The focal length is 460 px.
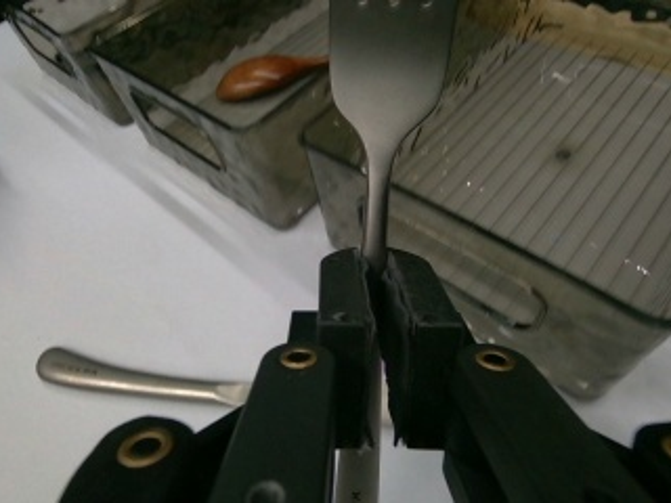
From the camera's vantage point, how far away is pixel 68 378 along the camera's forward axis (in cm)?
22.7

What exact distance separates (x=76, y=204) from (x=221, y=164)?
0.126 meters

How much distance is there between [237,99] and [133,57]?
0.077m

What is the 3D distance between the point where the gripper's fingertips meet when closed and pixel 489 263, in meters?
0.069

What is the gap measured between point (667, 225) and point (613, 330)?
0.439 ft

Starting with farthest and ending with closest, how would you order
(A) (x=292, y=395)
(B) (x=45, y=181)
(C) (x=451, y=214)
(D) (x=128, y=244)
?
1. (B) (x=45, y=181)
2. (D) (x=128, y=244)
3. (C) (x=451, y=214)
4. (A) (x=292, y=395)

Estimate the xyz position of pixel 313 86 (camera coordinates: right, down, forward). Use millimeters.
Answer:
(-11, -79, 219)

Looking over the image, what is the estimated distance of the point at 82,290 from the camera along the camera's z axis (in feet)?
0.860

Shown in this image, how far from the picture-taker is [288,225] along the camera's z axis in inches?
10.28

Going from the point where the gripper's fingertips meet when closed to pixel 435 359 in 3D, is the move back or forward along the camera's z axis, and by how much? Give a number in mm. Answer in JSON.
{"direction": "back", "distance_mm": 39}

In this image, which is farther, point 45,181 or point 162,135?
point 45,181

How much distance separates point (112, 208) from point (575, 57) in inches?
13.24

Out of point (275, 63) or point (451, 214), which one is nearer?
point (451, 214)

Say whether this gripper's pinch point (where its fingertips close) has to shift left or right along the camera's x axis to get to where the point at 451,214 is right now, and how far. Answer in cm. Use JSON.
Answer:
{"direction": "right", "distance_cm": 3.5}

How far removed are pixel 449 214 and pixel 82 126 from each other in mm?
319

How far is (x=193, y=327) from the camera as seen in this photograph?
0.771 feet

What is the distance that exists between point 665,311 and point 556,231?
61 mm

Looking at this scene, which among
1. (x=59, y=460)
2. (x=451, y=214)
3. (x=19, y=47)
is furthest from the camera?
(x=19, y=47)

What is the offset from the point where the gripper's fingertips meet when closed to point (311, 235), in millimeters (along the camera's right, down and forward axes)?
(-20, -17, 143)

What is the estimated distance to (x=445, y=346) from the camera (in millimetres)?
73

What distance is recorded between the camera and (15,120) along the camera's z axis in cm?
37.5

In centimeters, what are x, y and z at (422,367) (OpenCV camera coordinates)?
(1.4, 1.9, 7.4)

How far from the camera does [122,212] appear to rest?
29.2 cm

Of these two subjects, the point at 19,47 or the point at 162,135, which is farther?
the point at 19,47

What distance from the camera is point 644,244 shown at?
0.232 meters

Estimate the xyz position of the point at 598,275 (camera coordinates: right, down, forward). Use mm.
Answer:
(128, 12, 224)

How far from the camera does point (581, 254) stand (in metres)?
0.233
